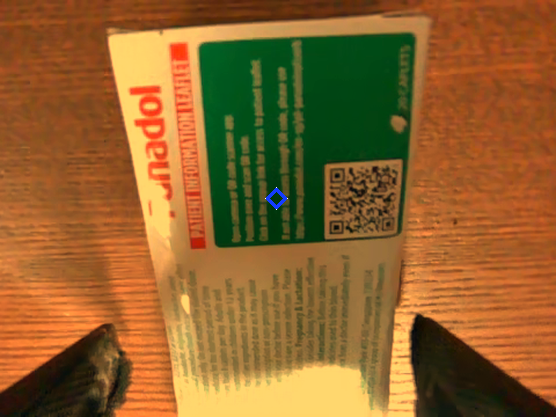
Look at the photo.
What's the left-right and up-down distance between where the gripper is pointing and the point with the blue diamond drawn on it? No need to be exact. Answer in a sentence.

I'd say 1 centimeter right and 5 centimeters up.

